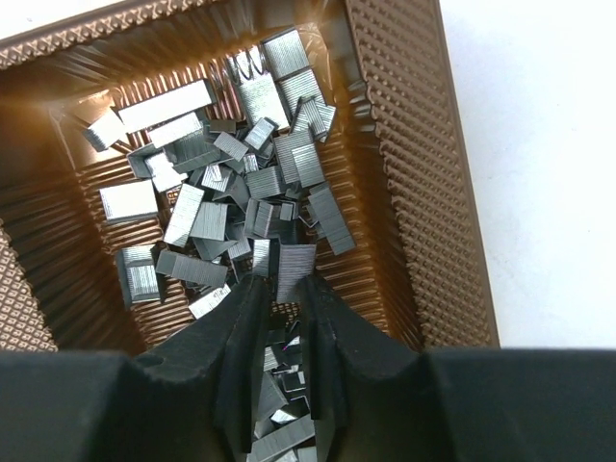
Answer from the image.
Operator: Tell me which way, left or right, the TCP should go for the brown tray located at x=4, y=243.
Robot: Left
